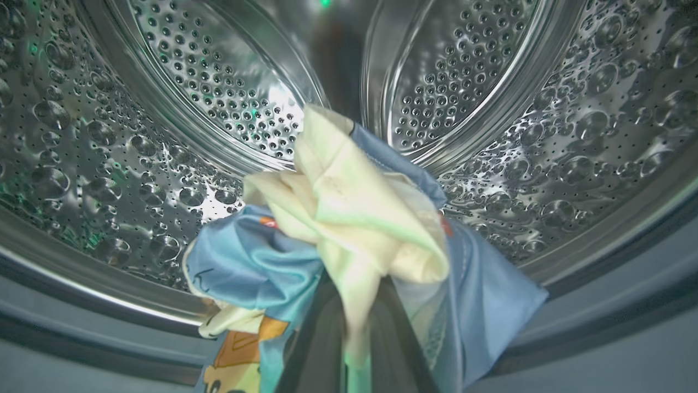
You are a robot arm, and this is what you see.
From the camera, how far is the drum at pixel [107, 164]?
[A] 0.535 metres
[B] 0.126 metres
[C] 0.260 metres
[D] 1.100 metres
C

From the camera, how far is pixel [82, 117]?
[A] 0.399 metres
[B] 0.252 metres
B

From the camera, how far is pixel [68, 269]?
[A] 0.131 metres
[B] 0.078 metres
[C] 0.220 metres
A

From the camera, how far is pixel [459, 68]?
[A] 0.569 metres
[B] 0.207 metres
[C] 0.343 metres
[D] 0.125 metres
C

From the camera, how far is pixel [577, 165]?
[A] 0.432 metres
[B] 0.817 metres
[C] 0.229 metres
C

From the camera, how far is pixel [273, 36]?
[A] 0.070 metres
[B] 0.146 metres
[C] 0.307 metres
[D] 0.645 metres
C

